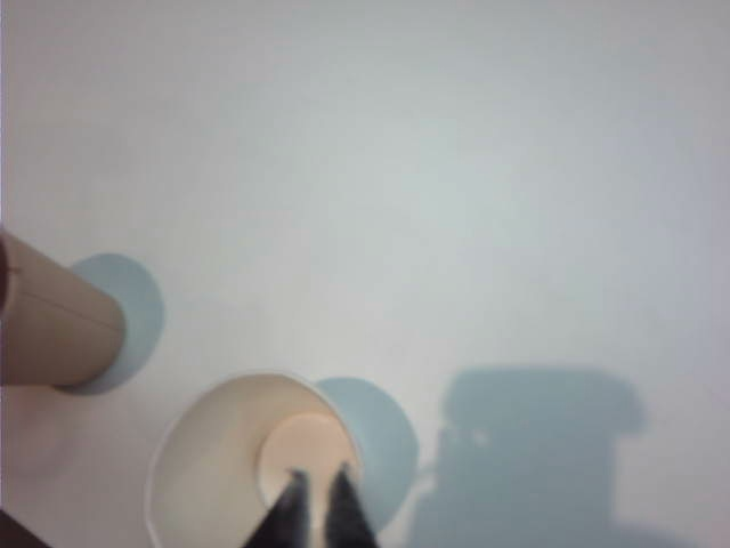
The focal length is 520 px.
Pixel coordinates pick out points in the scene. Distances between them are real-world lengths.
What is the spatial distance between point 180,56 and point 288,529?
334 millimetres

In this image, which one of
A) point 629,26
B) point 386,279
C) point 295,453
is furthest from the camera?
point 629,26

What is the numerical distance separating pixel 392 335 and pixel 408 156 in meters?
0.103

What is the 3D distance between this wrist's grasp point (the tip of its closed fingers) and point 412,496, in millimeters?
165

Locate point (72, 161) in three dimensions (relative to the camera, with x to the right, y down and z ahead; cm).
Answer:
(-18.6, -6.9, 32.5)

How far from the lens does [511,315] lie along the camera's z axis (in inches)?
10.35

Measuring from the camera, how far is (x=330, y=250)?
0.286m

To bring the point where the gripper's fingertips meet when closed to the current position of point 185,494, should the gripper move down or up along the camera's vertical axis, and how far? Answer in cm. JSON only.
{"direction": "down", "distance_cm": 4.4}

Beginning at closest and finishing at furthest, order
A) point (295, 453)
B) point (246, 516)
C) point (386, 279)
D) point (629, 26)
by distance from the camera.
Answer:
point (246, 516) → point (295, 453) → point (386, 279) → point (629, 26)

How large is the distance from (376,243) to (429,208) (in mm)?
35

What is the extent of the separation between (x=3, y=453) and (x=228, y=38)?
27.6cm

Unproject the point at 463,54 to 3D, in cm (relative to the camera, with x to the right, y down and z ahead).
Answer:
(5.5, -13.0, 31.2)

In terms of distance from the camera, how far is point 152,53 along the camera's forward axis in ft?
1.124

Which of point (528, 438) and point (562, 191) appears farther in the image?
point (562, 191)

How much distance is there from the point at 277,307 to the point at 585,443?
0.166m

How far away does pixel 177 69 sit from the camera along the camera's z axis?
33.6cm

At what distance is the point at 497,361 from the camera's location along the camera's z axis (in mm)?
257

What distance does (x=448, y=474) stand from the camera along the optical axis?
245 millimetres

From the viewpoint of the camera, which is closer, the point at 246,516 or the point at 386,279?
the point at 246,516

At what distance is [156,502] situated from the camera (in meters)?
0.176

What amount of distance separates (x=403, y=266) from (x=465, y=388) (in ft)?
0.232

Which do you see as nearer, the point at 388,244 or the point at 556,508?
the point at 556,508

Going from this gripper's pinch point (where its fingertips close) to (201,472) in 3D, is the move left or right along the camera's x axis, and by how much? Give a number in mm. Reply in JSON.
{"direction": "left", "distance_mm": 57}

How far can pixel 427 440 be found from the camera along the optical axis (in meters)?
0.251

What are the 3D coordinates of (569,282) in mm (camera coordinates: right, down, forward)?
(101, 5, 264)

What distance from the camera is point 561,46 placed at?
305mm

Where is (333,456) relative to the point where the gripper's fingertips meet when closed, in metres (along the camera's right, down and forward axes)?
(-0.010, 0.052, 0.158)
